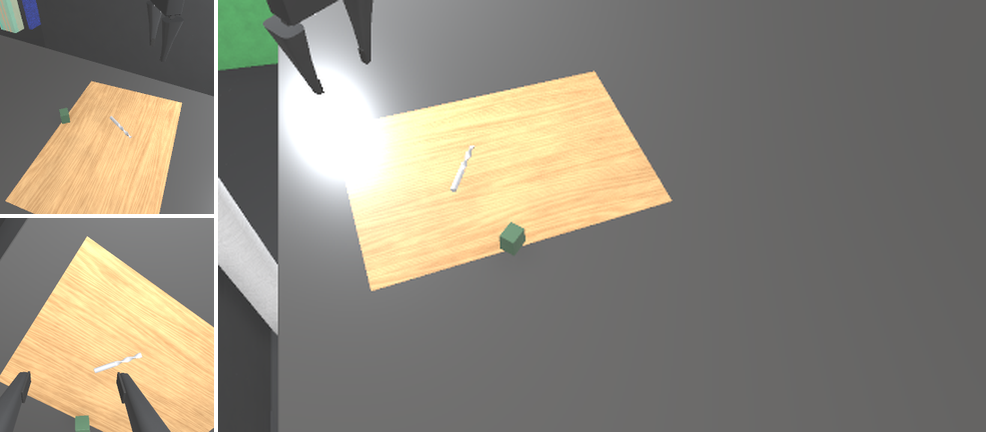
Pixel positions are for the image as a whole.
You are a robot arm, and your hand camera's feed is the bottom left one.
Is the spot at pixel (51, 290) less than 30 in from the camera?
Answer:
Yes.
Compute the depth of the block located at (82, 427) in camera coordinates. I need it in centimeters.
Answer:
In this image, the depth of the block located at (82, 427) is roughly 35.4 cm.
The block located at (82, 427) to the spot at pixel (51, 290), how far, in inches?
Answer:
The estimated distance from the spot at pixel (51, 290) to the block located at (82, 427) is 9.9 in.
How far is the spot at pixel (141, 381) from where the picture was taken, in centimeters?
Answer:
The spot at pixel (141, 381) lies at roughly 36.0 cm from the camera.
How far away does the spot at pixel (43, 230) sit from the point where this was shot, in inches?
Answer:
The spot at pixel (43, 230) sits 9.3 in from the camera.
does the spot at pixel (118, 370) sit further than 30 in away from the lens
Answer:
No.
